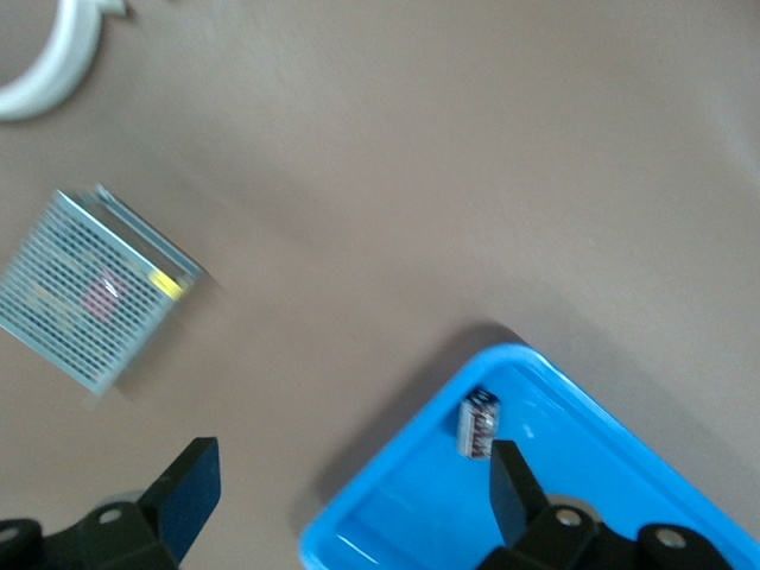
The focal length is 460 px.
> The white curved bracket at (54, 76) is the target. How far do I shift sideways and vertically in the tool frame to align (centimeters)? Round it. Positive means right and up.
[-21, 19]
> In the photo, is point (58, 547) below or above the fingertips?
below
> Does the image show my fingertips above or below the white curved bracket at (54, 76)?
below
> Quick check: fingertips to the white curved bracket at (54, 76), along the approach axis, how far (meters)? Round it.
0.16
